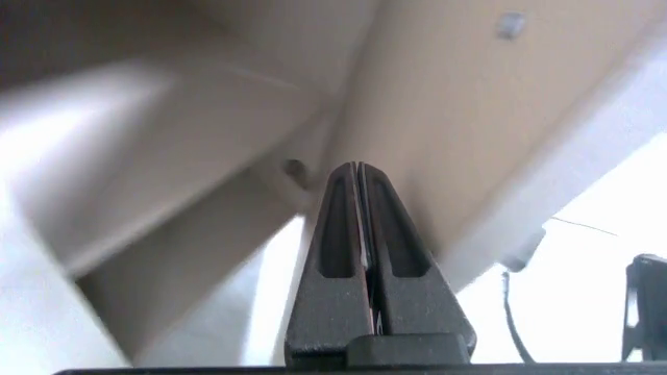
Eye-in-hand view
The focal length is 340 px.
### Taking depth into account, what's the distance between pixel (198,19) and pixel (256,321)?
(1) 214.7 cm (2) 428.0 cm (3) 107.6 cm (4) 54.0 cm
4

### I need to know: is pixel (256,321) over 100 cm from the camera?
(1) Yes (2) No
2

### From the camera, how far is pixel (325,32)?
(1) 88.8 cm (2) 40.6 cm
2

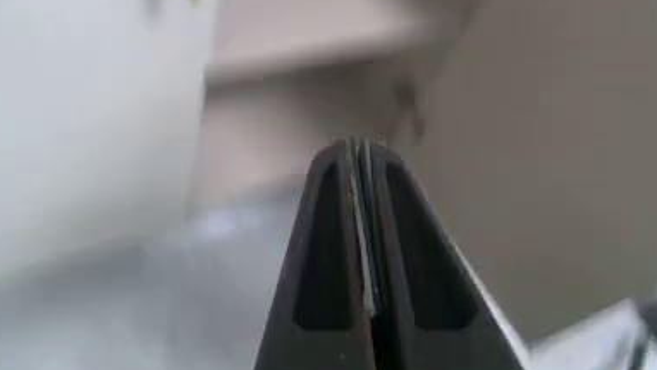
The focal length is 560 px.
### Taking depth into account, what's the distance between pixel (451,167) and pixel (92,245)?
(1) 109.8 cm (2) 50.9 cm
2

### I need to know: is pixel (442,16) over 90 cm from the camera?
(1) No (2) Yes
1

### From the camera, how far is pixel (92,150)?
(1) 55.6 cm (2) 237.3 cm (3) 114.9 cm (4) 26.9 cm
1

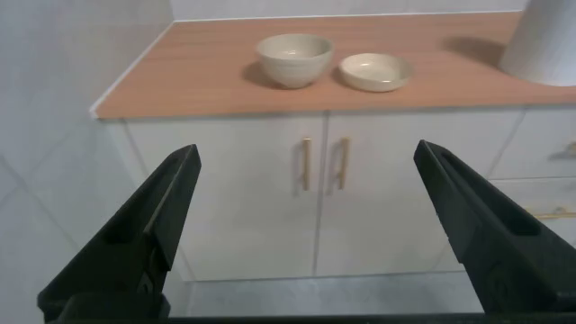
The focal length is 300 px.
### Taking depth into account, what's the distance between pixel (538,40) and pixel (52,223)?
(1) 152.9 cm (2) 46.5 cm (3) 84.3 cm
3

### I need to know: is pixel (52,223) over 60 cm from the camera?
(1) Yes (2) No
2

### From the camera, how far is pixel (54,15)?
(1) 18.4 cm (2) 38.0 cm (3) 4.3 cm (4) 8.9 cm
2

